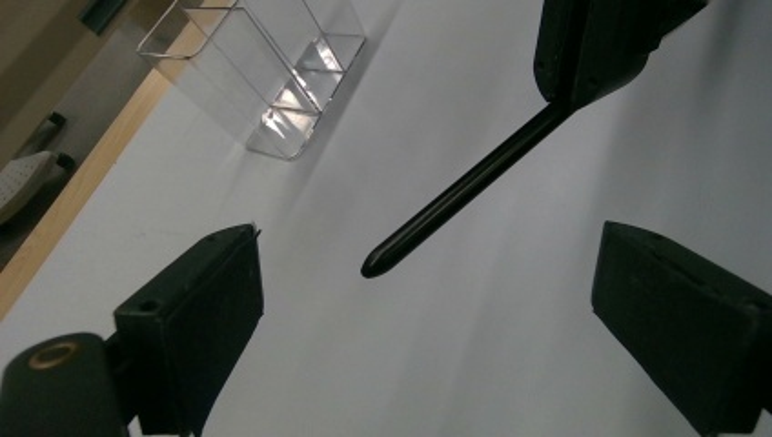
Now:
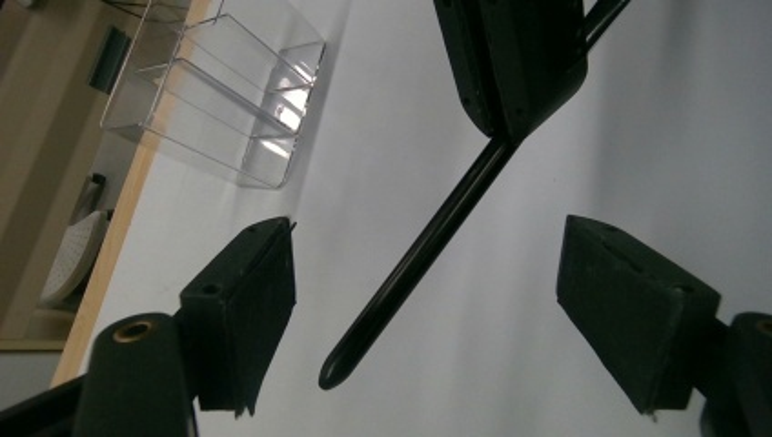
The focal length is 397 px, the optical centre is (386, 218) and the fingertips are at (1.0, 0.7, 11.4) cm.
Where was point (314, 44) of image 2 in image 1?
[354, 36]
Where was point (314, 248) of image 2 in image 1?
[316, 225]
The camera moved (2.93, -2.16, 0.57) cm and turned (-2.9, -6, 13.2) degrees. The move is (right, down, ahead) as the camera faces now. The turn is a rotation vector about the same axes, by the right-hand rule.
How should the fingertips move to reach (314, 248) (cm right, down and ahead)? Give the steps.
Same point in image 1: (316, 225)
Lens distortion: small
Corrected for the turn = (316, 225) rotated by (2.9, 6, -13.2) degrees = (359, 216)
Parallax in x = 359 - 314 = 45 px
Pixels from centre = 359 - 386 = -27 px
Depth = (focal length × move right - pixels from centre × move ahead) / parallax = (397 × 2.93 - (-27) × 0.57) / 45 = (1163.21 - (-15.39)) / 45 = 1178.6 / 45 = 26.2 cm
Right of the camera = (x - centre x) × depth / focal length = (314 - 386) × 26.2 / 397 = -4.8 cm
Down from the camera = (y - centre y) × depth / focal length = (248 - 218) × 26.2 / 397 = 2.0 cm
Offset = (right, down, depth) - fingertips = (-4.8, 2.0, 26.2) - (1.0, 0.7, 11.4) = (-5.8, 1.3, 14.8) cm
Is that point where the fingertips would close? no
